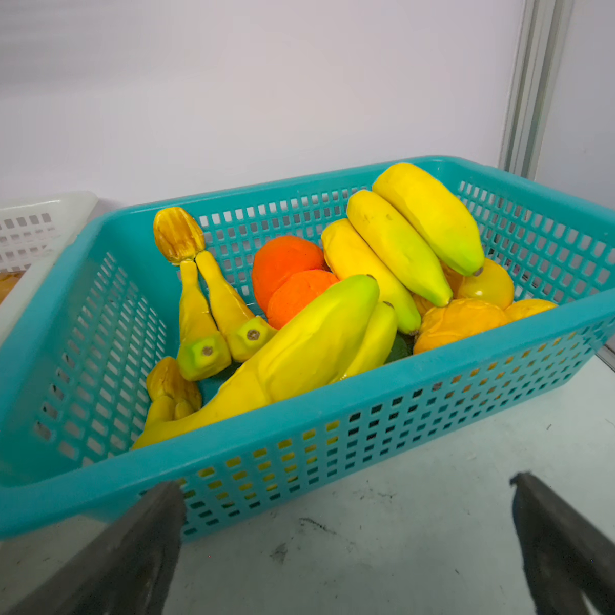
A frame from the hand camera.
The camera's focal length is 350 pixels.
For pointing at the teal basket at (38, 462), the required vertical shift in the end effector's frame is down.
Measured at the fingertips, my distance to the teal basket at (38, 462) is 119 millimetres.
